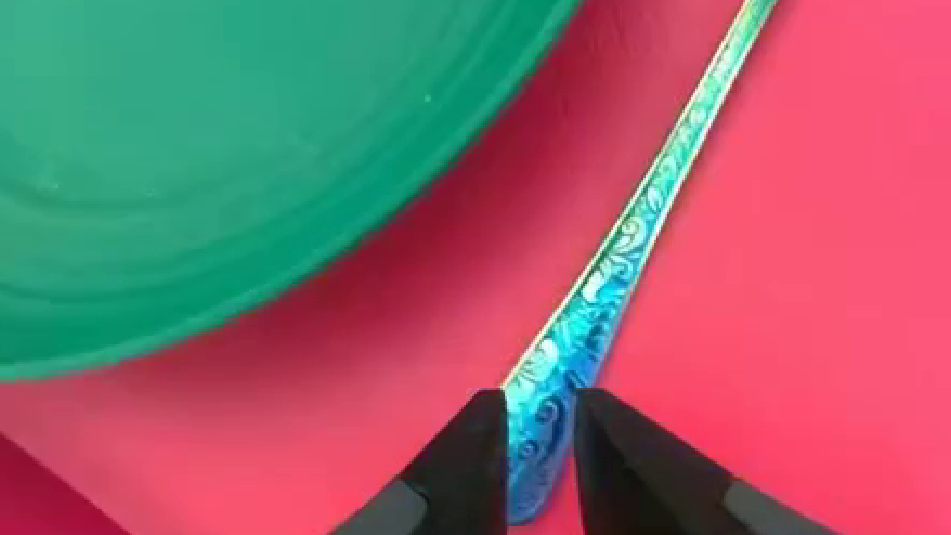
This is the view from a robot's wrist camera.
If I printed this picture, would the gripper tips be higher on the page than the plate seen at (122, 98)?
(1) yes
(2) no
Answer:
2
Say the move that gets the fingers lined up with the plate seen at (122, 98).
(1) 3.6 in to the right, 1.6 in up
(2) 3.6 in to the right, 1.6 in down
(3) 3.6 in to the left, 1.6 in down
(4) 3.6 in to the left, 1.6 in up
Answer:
4
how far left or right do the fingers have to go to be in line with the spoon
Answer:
0.3 in to the right.
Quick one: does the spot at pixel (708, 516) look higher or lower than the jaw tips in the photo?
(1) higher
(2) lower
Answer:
2
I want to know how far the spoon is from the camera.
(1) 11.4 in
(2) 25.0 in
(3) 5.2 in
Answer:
3
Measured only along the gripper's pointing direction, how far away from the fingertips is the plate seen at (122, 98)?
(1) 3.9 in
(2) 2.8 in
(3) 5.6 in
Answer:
2
